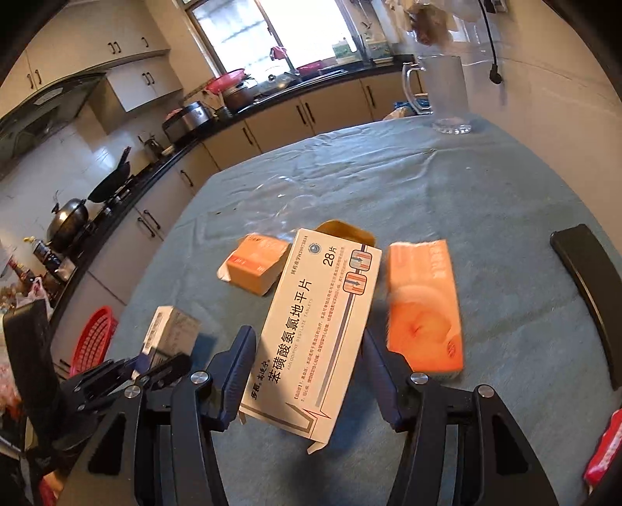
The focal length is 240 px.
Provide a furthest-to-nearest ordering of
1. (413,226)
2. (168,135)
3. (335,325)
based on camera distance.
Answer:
(168,135), (413,226), (335,325)

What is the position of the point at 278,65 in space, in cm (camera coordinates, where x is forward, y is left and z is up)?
(134.1, 22.2, 157.0)

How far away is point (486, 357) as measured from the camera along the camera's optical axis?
4.61 inches

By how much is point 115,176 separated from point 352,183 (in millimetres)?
1270

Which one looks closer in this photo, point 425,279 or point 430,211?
point 425,279

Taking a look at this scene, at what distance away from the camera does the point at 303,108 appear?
1160mm

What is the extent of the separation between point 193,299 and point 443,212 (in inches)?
11.77

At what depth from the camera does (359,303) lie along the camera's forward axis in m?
0.120

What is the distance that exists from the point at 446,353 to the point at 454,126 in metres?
0.412

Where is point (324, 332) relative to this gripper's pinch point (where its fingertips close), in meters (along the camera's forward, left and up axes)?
(-0.012, -0.008, 0.005)

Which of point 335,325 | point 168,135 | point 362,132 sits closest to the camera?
point 335,325

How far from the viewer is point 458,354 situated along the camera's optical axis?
0.362ft

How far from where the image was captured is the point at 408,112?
0.645 meters

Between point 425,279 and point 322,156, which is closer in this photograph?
point 425,279

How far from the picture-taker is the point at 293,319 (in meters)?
0.121

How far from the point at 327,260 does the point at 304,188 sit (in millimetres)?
236

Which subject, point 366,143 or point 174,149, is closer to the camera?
point 366,143

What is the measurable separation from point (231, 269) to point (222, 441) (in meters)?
0.166

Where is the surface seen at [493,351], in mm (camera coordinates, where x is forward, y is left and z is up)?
(117, -126, -56)

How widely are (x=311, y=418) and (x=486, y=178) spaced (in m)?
0.314

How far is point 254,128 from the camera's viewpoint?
1.285 metres

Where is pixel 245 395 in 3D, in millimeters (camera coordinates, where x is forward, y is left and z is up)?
(111, 32, -67)

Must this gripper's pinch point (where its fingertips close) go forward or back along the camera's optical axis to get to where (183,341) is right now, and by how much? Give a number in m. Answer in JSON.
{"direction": "forward", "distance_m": 0.053}

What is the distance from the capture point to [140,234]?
90.7 centimetres

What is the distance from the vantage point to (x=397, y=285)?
0.155 metres

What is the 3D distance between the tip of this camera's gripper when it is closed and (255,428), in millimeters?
90

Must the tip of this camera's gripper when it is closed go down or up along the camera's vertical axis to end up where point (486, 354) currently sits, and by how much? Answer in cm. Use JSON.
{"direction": "down", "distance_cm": 2.1}
